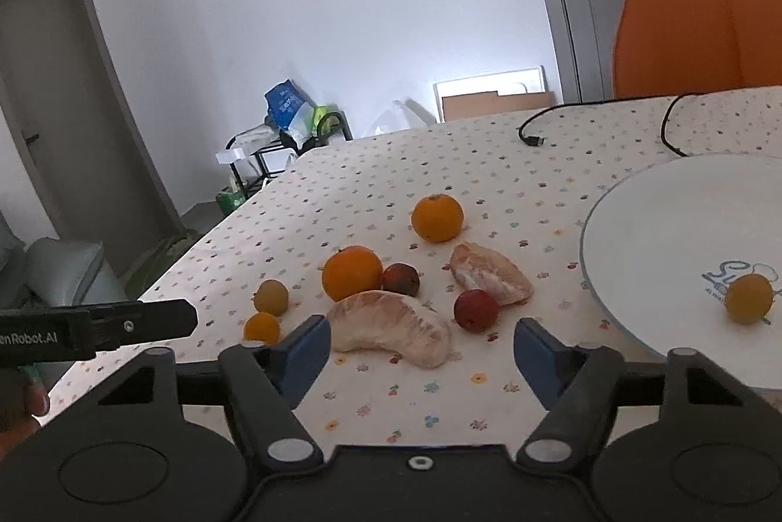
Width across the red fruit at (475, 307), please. 2.6cm
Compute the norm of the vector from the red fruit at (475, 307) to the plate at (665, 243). 12.7cm
